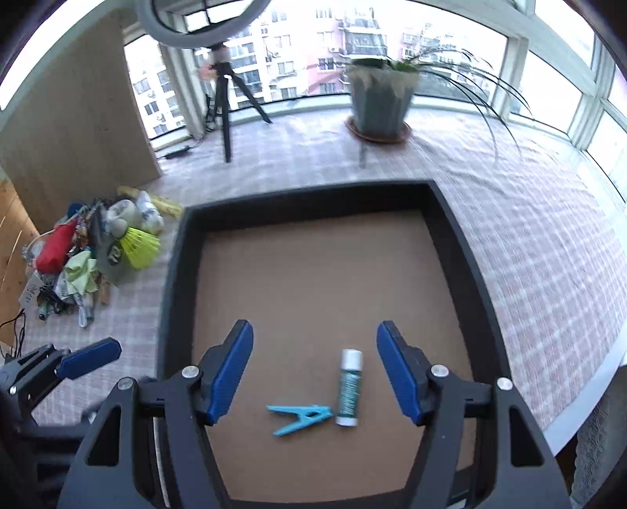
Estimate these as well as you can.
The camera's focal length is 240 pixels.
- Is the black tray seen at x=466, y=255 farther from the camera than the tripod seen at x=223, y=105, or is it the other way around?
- the tripod
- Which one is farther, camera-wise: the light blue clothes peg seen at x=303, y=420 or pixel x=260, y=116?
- pixel x=260, y=116
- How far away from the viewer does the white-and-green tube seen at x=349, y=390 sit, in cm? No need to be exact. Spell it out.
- nineteen centimetres
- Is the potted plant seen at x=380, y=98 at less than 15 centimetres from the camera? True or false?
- false
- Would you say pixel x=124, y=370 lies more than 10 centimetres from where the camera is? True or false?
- true
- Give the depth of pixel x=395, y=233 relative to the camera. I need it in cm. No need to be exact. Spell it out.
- twenty-eight centimetres
